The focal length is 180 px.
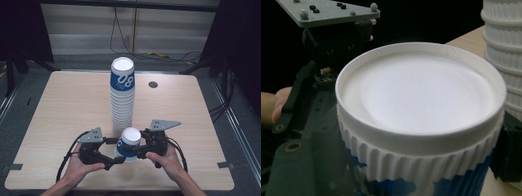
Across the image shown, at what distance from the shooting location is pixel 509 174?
0.239 feet

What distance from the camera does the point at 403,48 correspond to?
83 millimetres

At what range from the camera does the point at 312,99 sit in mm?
148

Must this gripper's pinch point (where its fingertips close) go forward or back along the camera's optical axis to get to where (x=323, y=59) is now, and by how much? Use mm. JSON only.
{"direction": "forward", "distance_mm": 39}

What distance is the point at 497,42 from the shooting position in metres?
0.110

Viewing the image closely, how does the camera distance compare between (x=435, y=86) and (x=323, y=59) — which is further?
(x=323, y=59)

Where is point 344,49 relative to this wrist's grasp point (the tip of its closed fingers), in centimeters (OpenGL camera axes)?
(-5.4, 5.1, -4.5)

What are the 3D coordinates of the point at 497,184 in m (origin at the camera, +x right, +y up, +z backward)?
(0.111, -0.091, -0.180)

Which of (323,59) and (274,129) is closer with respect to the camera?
(274,129)

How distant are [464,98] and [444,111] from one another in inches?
0.40

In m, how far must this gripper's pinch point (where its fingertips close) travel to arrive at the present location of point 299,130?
0.079

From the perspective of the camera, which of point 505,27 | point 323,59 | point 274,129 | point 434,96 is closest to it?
point 434,96

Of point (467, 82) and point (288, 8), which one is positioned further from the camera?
point (288, 8)

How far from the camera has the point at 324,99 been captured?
0.141 metres

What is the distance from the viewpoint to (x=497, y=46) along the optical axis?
0.362 ft

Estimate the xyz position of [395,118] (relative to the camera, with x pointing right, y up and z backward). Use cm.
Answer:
(0.1, -0.6, -5.7)

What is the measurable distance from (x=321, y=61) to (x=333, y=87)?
23 mm

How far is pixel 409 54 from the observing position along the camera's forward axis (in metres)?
0.082

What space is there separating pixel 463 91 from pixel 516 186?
0.166 m

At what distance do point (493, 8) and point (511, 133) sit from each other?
0.257 ft

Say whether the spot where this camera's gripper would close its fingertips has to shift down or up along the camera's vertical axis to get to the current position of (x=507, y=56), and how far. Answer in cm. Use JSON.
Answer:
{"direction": "up", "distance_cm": 3.4}

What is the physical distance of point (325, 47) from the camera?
0.144 m

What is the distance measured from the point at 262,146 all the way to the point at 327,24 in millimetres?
354

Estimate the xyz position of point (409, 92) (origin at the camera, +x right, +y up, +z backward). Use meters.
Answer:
(0.007, 0.002, -0.064)

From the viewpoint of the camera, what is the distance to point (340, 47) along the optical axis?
5.99 inches

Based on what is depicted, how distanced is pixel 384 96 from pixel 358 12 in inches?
4.30

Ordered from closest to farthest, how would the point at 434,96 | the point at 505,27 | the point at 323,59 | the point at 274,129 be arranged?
the point at 434,96 < the point at 505,27 < the point at 274,129 < the point at 323,59
